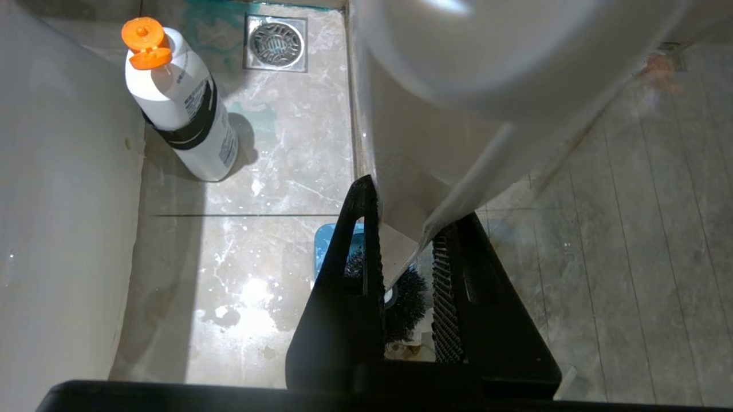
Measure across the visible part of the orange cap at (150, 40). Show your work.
Actual size ≈ 2.8 cm
Edges: (130, 48), (165, 36)
Apparent size = √((165 − 130)² + (48 − 36)²) = 37 px
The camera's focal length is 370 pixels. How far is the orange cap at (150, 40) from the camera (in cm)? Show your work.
Depth = focal length × actual size / apparent size = 370 × 2.8 / 37 = 28.0 cm
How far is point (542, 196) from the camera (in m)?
0.601
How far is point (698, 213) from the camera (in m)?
0.638
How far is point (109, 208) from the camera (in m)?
0.435
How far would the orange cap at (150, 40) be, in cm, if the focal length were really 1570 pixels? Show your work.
Depth = focal length × actual size / apparent size = 1570 × 2.8 / 37 = 118.8 cm
